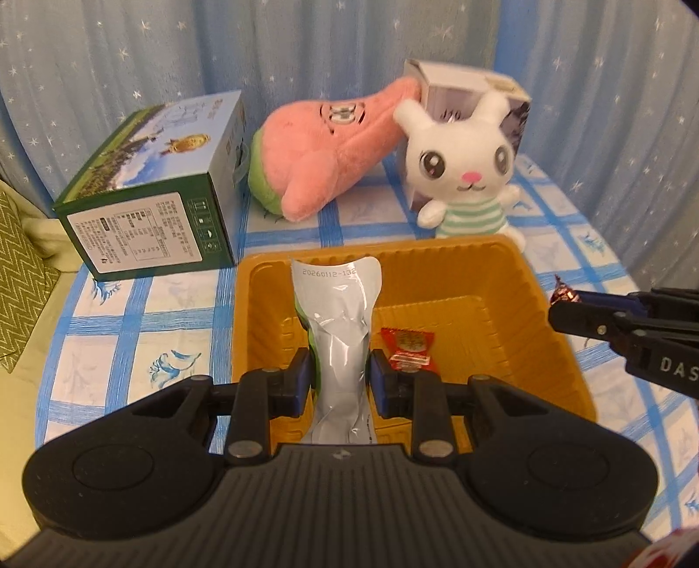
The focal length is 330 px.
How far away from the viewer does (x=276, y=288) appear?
0.294 m

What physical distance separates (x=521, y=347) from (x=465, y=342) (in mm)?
57

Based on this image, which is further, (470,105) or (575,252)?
(575,252)

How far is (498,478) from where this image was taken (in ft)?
0.156

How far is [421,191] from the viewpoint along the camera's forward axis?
1.101ft

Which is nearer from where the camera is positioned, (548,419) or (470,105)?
(548,419)

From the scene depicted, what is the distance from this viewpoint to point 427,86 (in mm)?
301

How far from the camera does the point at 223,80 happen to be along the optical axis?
531mm

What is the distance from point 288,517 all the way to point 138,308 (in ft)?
1.166

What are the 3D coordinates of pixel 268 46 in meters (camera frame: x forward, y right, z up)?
(0.458, -0.127, 0.403)

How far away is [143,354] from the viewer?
28.4 centimetres

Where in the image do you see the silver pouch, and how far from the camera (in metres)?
(339,315), 0.144 metres

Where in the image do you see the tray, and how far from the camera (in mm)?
(564,350), 223 mm

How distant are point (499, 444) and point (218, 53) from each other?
694mm

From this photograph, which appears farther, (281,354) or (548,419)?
(281,354)

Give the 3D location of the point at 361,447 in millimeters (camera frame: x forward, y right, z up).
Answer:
(61, 4, -35)

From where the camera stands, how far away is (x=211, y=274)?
0.352 metres

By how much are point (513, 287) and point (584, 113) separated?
18.69 inches

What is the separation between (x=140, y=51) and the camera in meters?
0.429
